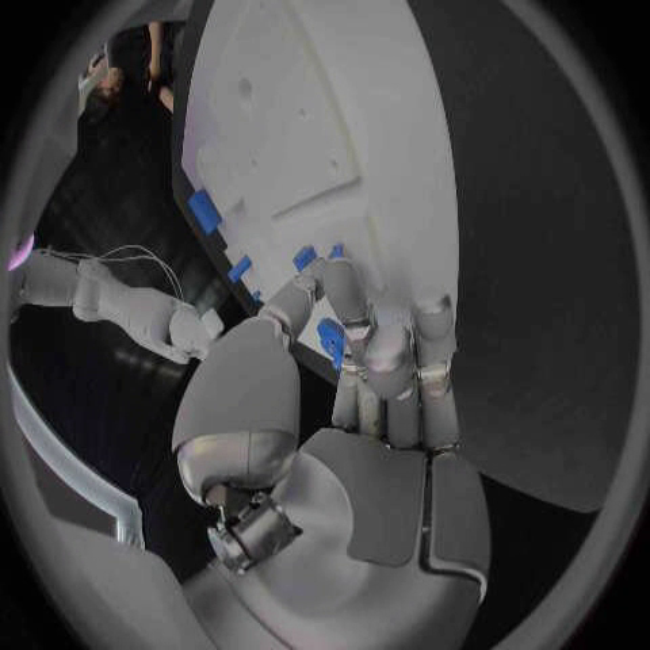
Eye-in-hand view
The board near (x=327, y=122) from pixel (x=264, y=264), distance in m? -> 0.192 m
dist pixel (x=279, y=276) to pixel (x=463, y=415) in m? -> 0.273 m
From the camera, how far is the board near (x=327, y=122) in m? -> 0.073 m
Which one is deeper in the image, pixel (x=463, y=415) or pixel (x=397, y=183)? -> Pixel (x=463, y=415)
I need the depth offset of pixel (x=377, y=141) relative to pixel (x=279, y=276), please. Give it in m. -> -0.162 m
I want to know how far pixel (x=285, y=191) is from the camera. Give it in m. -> 0.126 m
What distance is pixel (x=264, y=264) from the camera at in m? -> 0.243 m
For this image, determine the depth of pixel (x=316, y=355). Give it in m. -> 0.411 m
